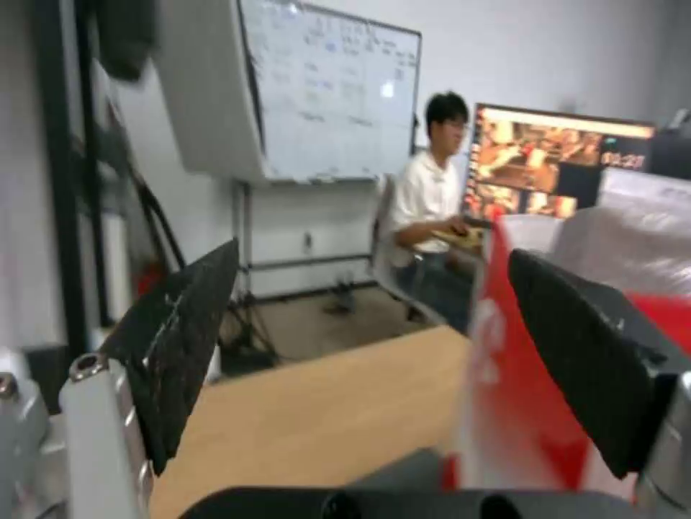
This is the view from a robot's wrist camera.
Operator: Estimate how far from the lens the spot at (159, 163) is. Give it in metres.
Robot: 2.38 m
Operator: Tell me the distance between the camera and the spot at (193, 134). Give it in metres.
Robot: 1.54 m
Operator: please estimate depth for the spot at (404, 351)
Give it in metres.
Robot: 0.76 m
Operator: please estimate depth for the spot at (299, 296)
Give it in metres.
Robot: 3.23 m
